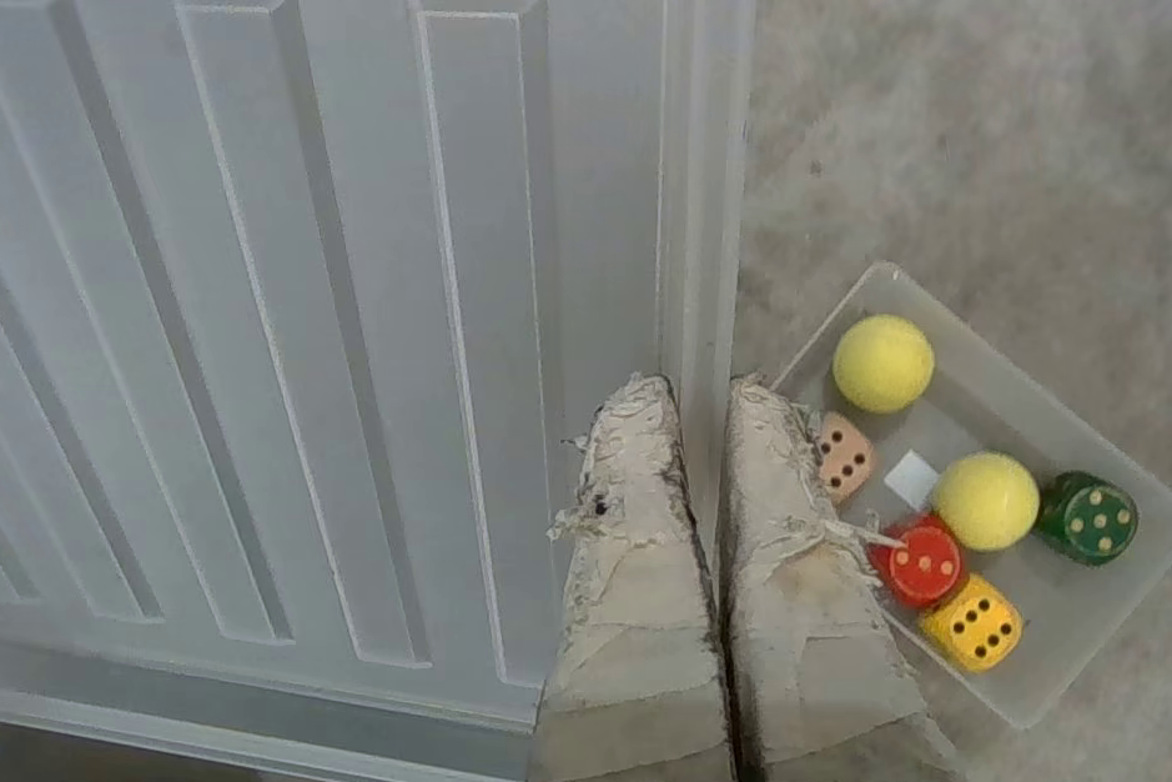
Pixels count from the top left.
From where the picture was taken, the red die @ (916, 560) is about 20.3 in away.
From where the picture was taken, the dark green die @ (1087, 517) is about 20.1 in away.
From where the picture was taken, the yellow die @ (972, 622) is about 20.3 in away.
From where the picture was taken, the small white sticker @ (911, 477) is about 22.2 in away.
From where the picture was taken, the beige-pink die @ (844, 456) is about 20.4 in away.
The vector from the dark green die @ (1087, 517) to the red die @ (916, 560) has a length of 4.5 in.
